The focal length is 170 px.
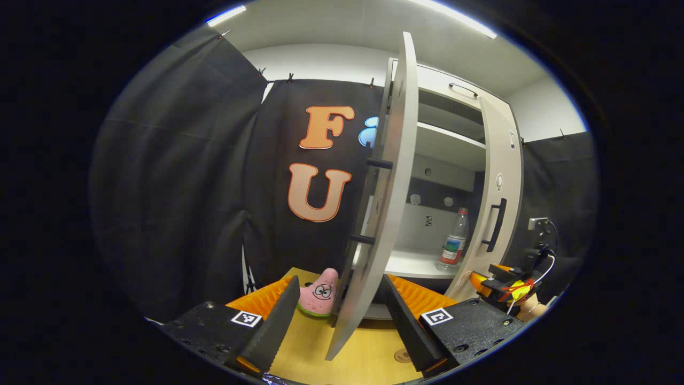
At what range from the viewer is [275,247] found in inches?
34.05

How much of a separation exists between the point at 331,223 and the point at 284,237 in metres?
0.276

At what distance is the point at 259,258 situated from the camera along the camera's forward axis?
2.731ft

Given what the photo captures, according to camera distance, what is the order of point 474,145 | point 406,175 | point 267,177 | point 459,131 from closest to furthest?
point 406,175 < point 474,145 < point 459,131 < point 267,177

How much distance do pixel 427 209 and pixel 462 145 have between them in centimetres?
34.7

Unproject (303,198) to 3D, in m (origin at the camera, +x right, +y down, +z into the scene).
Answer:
(-0.194, 0.021, 0.853)

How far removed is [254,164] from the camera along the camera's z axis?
2.648 ft

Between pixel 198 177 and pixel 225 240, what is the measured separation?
1.218 feet

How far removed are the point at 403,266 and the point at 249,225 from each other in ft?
2.527

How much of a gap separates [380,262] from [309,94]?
3.593ft

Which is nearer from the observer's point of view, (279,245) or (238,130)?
(238,130)

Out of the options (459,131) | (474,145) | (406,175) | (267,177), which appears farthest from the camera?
(267,177)

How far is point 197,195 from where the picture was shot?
530 mm

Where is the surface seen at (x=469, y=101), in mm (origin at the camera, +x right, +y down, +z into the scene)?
(444, -367, 376)

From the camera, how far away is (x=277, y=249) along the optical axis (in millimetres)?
864

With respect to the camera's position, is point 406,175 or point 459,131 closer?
point 406,175

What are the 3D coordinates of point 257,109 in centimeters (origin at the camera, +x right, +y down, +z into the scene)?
(-49.3, -57.0, 79.5)

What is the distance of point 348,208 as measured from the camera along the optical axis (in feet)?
2.758

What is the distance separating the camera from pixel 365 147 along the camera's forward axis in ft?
2.763

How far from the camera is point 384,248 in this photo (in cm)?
15.3

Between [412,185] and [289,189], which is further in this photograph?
[289,189]

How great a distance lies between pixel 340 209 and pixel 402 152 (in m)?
0.705

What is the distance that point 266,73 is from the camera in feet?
2.982
